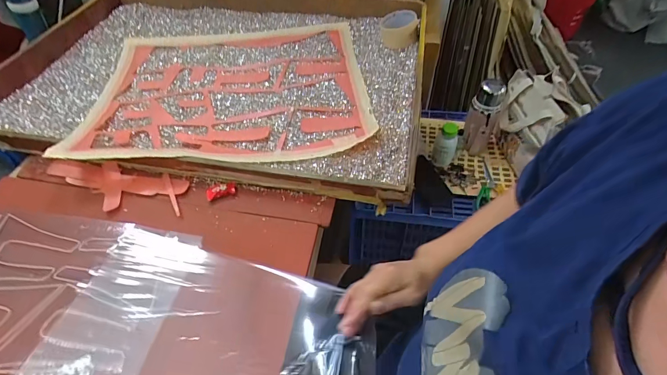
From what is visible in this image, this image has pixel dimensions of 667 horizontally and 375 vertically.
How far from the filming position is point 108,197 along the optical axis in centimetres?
62.0

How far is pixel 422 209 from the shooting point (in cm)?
95.0

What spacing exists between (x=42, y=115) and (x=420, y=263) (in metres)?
0.84

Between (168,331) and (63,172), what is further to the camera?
(63,172)

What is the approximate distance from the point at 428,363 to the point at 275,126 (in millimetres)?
535

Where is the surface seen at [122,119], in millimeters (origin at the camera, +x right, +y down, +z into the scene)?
(-438, -140, 745)

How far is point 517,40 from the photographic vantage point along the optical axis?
1.39 meters

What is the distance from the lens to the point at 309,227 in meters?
0.58

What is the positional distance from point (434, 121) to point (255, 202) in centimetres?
73.0

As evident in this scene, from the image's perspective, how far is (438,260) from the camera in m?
0.45

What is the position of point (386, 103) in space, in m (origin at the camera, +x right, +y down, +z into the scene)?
(0.107, -0.172, 0.732)

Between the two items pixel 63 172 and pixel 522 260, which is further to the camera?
pixel 63 172

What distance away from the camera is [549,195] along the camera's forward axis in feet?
0.91

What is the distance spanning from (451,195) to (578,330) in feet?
2.60

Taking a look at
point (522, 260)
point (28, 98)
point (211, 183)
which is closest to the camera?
point (522, 260)

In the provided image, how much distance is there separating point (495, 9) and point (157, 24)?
3.851ft

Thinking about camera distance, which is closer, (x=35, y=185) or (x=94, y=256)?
(x=94, y=256)

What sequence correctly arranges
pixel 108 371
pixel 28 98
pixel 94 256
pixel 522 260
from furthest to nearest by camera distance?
pixel 28 98 > pixel 94 256 > pixel 108 371 > pixel 522 260

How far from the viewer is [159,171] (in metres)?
0.66

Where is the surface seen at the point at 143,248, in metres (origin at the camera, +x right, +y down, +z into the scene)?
(-0.293, 0.094, 0.554)

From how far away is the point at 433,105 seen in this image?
164.2 centimetres

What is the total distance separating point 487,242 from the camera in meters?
0.32

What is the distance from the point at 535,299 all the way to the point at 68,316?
55.7cm
